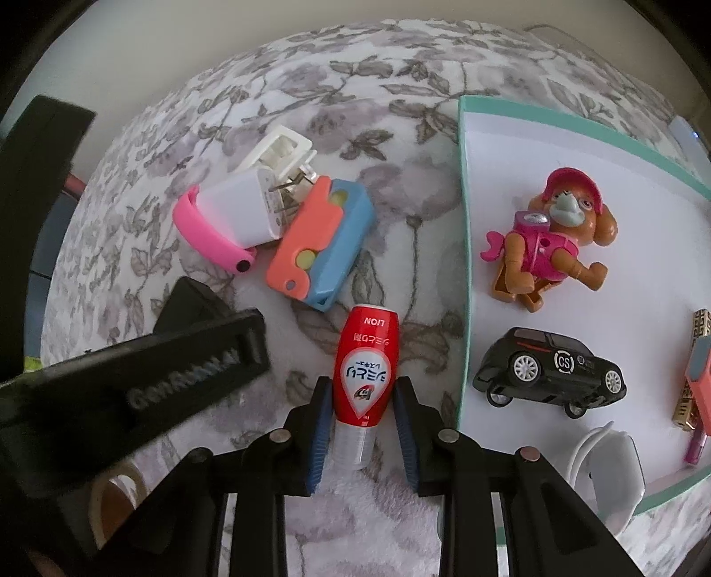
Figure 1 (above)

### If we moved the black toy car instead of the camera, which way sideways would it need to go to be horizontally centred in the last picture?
left

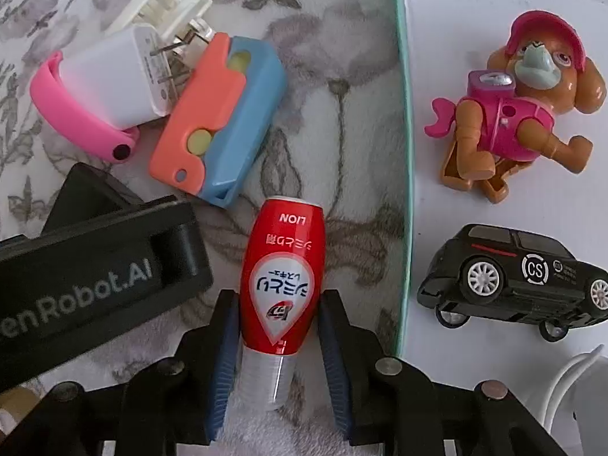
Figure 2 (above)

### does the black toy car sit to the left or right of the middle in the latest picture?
right

